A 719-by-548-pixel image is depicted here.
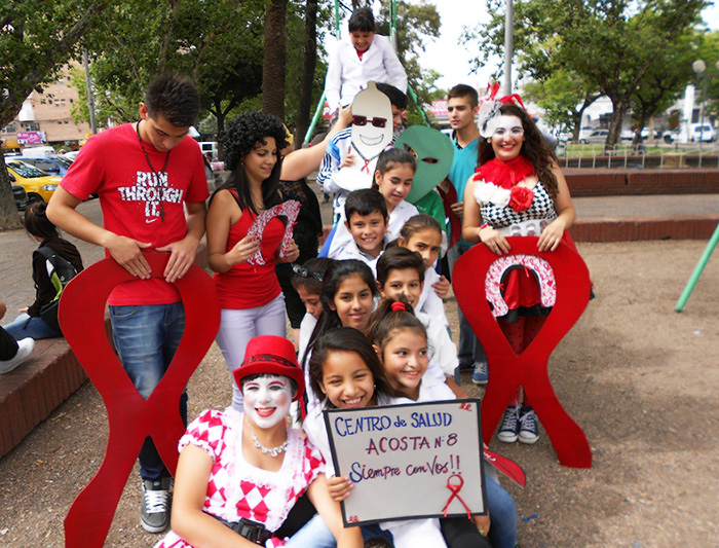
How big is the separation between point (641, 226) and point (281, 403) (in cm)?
725

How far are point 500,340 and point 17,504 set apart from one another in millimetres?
2586

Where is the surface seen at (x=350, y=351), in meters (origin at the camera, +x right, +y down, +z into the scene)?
(-0.03, 0.29, 2.13)

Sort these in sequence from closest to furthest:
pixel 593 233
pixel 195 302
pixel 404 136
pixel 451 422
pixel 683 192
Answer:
pixel 451 422, pixel 195 302, pixel 404 136, pixel 593 233, pixel 683 192

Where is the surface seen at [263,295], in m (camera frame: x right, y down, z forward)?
(-0.48, 0.11, 2.85)

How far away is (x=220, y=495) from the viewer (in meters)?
2.08

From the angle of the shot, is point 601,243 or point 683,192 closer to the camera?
point 601,243

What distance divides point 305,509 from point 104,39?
12748 mm

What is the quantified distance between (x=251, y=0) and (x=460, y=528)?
11.0m

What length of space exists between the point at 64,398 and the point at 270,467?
8.12 feet

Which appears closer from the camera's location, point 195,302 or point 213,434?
point 213,434

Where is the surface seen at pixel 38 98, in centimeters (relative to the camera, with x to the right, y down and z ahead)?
(-4379, -2396, 7838)

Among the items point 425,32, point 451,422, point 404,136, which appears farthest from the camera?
point 425,32

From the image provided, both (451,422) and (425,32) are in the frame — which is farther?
(425,32)

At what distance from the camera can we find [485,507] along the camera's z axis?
6.79 feet

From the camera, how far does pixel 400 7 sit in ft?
92.0

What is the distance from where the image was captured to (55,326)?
4.11 meters

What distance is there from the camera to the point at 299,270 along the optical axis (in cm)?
298

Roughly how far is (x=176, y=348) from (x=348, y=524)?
1.15m

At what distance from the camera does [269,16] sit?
8766 millimetres

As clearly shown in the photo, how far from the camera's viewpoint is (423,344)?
229 centimetres

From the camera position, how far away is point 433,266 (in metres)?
3.07

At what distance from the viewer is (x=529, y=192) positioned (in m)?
2.97
